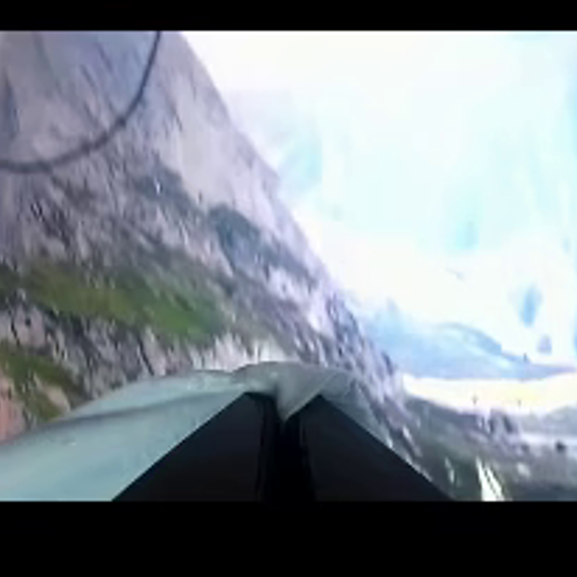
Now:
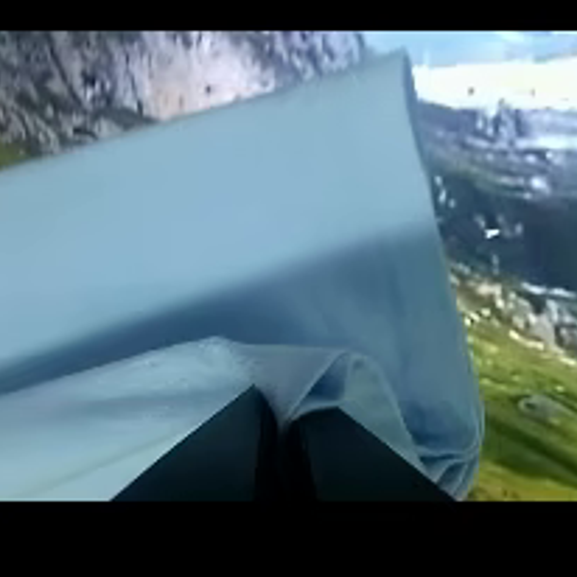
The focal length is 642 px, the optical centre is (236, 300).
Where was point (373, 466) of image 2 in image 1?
on the gripper
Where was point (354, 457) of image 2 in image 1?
on the gripper
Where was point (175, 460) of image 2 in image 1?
on the gripper
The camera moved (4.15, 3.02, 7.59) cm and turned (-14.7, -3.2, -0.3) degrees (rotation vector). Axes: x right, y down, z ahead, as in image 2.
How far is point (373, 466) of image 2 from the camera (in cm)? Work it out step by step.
In image 1: it moves with the camera, so can't triangulate
Depth by eye: about 10.9 cm
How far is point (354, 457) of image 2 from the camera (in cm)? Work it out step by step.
In image 1: it moves with the camera, so can't triangulate
Depth by eye: about 11.3 cm
